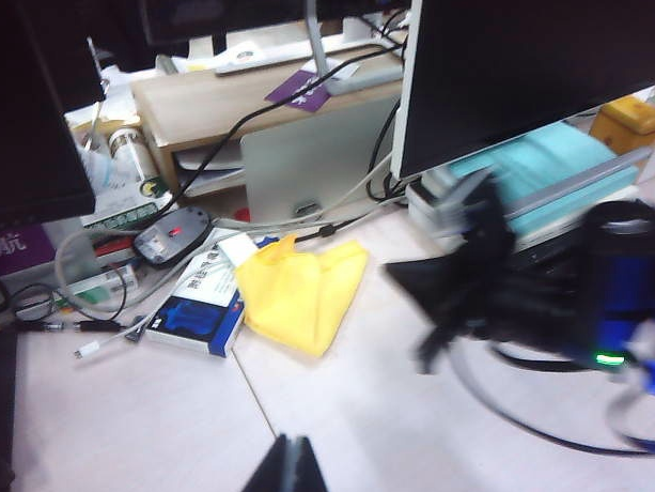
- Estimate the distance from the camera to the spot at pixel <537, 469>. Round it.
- 0.47 m
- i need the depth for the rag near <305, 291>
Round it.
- 0.60 m
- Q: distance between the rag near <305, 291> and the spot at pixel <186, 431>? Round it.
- 0.20 m
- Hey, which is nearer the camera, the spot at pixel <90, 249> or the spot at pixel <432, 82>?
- the spot at pixel <432, 82>
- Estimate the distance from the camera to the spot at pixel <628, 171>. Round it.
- 0.67 m
